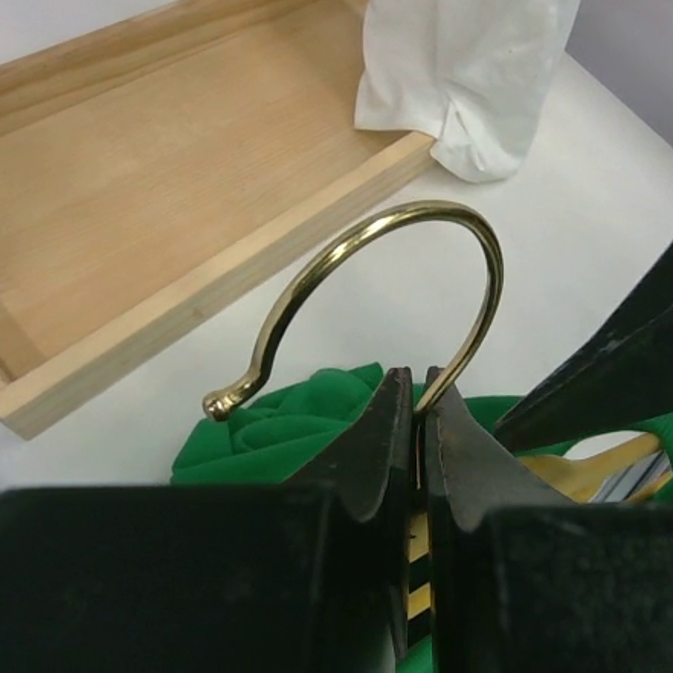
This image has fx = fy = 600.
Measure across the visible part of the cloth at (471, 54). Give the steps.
Real size ≈ 17.1 cm
Opposite edges: (363, 44), (555, 63)
Apparent size = √((555 - 363)² + (63 - 44)²) = 193 px
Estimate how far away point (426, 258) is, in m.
0.511
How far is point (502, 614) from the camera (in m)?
0.032
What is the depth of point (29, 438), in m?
0.373
